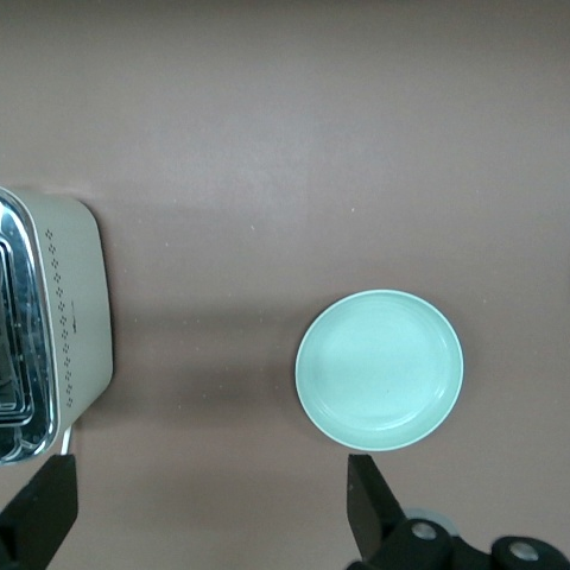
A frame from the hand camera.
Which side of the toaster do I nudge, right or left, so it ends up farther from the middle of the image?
right

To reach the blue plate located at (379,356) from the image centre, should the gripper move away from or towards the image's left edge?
away from

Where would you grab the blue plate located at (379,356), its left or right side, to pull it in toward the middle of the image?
left

